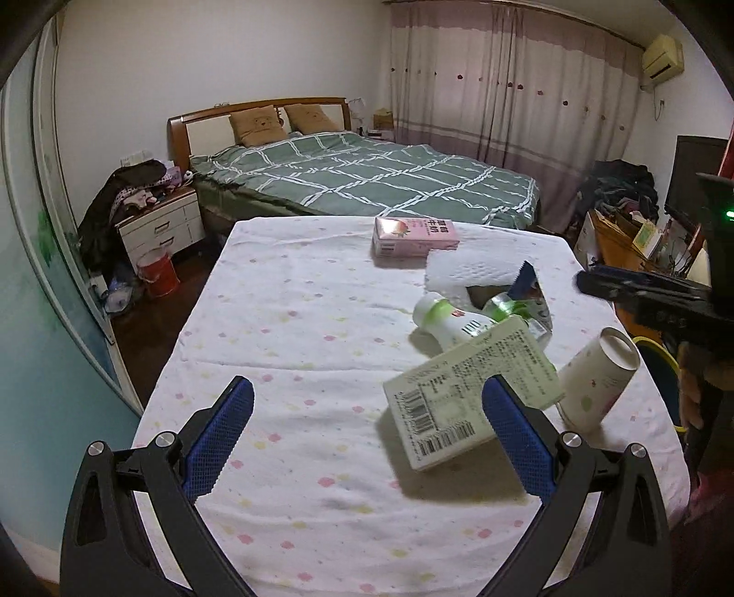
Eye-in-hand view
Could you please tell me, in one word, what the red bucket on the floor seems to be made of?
Plastic
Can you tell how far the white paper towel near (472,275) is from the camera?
about 32.1 centimetres
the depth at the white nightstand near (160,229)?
about 137.7 centimetres
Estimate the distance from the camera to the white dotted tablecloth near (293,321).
about 29.6 centimetres
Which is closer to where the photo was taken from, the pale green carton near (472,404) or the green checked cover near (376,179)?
the pale green carton
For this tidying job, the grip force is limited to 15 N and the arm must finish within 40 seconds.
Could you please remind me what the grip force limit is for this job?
The grip force limit is 15 N.
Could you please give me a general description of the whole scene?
The photo shows a bedroom with a table in front, covered by a white cloth with small coloured spots. Several packages and containers are grouped on the table, and two gripper fingers with blue pads reach in from below. A bed, long curtains and a wall-mounted air conditioner can be seen behind.
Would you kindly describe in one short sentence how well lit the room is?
The room is evenly lit and bright enough to see most things clearly.
